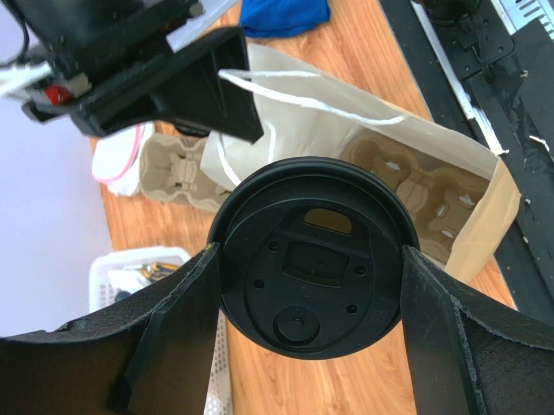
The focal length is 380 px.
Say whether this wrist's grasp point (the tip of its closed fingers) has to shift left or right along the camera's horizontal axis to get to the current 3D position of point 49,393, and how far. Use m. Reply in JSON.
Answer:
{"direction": "left", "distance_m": 0.047}

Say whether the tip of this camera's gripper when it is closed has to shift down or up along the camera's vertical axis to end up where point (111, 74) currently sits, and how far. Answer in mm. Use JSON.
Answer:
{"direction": "up", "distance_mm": 87}

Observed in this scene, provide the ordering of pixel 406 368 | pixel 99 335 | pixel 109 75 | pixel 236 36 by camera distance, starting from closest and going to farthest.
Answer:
pixel 99 335
pixel 109 75
pixel 236 36
pixel 406 368

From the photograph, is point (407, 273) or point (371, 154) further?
point (371, 154)

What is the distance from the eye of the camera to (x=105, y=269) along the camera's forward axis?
0.703 metres

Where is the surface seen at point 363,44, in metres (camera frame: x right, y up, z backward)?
(0.127, 0.237, -0.533)

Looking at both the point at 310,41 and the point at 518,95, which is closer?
the point at 518,95

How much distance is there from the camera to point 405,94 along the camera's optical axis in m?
0.493

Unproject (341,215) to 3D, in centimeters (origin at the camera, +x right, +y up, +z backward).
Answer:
(2.4, -0.3, -13.8)

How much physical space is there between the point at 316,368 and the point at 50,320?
481 millimetres

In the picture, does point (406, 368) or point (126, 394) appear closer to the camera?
point (126, 394)

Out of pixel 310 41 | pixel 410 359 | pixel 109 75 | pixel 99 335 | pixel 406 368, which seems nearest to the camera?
pixel 99 335

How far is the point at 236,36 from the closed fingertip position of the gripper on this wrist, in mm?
143

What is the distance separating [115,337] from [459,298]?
0.250ft

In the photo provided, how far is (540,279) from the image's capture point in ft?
1.292

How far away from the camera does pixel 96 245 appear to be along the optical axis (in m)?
0.832

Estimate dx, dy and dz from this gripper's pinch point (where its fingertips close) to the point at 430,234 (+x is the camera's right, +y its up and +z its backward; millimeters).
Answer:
(178, -13, -304)

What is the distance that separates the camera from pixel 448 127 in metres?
0.464

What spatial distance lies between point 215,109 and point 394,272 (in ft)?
0.498

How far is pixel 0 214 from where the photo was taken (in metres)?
0.709

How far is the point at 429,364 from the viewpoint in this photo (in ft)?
0.328

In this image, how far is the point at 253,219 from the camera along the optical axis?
137mm

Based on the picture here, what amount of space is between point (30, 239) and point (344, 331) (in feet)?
2.477

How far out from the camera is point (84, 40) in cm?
18.9

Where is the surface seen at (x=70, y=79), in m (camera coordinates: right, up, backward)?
(-0.092, 0.058, -0.178)

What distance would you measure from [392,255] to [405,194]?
0.325 meters

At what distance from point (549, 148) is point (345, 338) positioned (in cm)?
38.8
